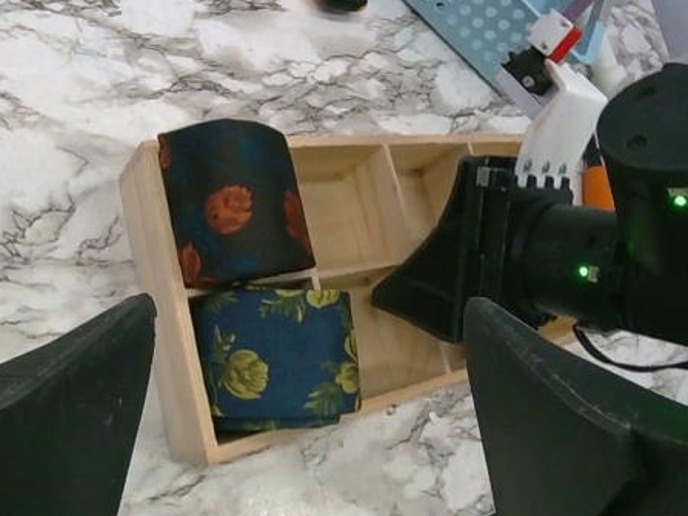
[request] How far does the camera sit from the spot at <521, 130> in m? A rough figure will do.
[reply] around 0.55 metres
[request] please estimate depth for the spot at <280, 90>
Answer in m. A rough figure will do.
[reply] around 0.42 metres
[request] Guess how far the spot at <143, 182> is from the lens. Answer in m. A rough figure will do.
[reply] around 0.30 metres
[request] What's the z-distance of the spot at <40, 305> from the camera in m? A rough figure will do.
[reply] around 0.30 metres
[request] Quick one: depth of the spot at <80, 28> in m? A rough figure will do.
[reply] around 0.35 metres
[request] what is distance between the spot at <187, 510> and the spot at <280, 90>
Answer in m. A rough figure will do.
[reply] around 0.27 metres
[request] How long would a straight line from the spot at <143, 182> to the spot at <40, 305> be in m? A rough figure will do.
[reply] around 0.08 metres
